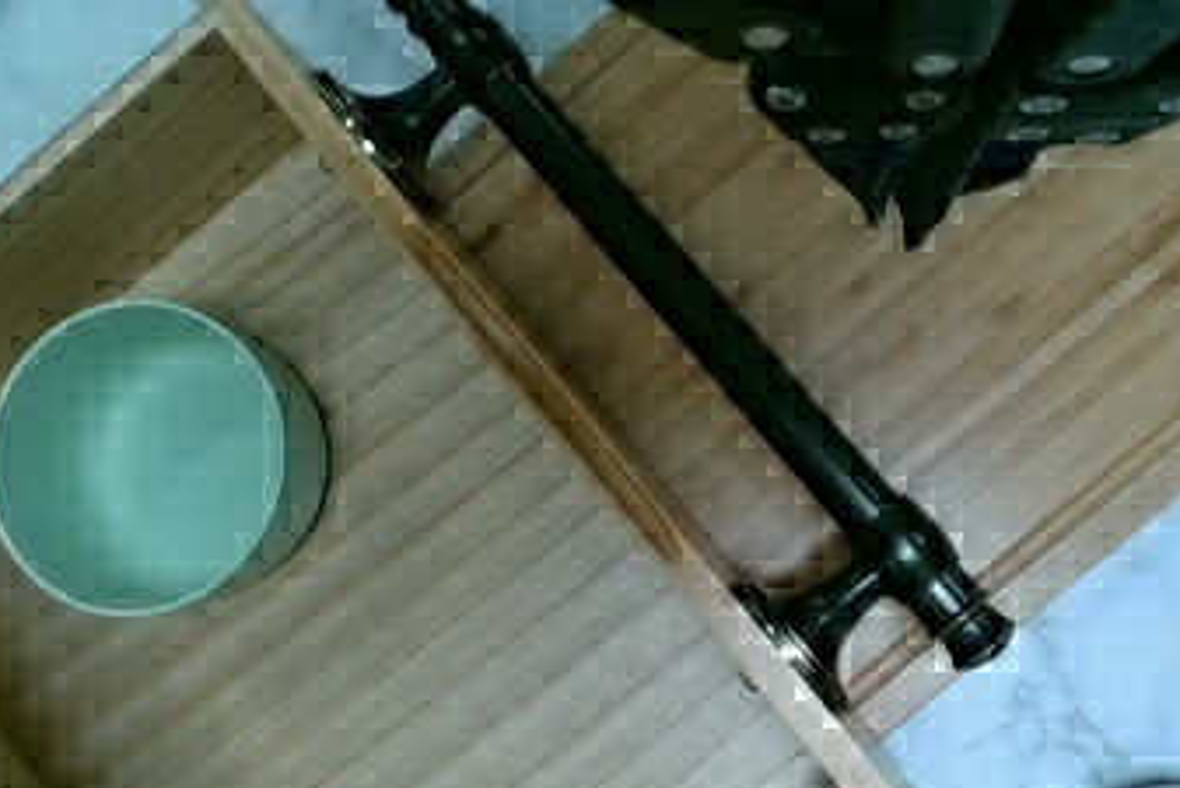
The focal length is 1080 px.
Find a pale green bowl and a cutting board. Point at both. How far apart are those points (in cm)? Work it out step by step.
Pale green bowl: at (127, 457), depth ≈ 43.7 cm
Cutting board: at (1115, 299), depth ≈ 42.4 cm
Difference in the image plane ≈ 39.8 cm
Depth difference = 43.7 − 42.4 = 1.3 cm
Distance = √(difference in the image plane² + depth difference²) = √(39.8² + 1.3²) = 39.8 cm
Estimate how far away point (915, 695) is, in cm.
42.1
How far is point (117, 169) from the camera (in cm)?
40.1
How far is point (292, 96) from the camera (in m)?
0.354
